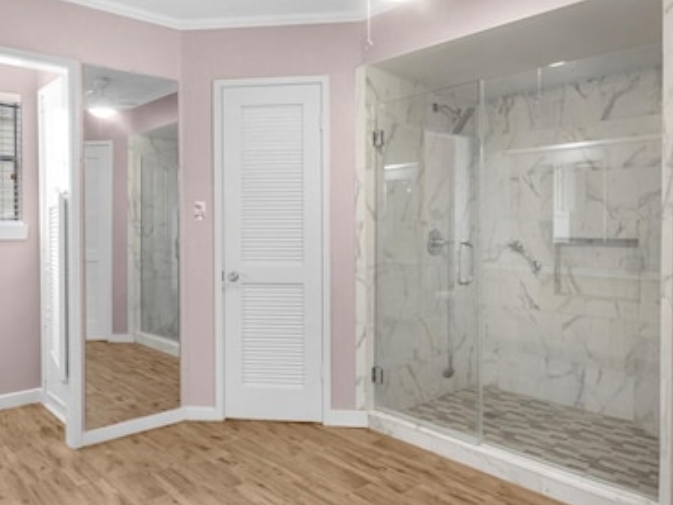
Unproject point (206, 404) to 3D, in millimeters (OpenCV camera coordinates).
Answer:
(-865, 993, 3636)

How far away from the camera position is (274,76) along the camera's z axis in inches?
136

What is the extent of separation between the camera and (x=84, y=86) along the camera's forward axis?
10.5ft

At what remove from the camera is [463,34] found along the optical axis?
2860 millimetres

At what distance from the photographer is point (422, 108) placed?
351cm

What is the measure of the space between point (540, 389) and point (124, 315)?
9.32ft

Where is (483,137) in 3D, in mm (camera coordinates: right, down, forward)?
(925, -730, 3411)

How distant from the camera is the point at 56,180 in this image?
3406mm

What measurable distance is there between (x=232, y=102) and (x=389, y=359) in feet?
6.47

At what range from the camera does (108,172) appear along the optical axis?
10.7 ft

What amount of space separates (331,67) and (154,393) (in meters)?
2.41

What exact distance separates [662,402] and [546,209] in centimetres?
168

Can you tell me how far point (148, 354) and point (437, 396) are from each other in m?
1.92

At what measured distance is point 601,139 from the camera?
3.42 meters

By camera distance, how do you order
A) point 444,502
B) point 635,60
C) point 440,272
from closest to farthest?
point 444,502 → point 635,60 → point 440,272

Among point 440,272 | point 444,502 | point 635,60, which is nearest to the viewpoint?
point 444,502

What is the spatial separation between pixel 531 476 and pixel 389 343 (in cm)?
117

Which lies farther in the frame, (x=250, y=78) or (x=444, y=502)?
(x=250, y=78)

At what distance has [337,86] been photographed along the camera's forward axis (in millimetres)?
3438

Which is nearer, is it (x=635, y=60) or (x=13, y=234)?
(x=635, y=60)

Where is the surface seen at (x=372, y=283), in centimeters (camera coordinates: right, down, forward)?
(23, 19, 350)

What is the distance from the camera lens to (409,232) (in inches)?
144

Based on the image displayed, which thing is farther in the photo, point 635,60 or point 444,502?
point 635,60
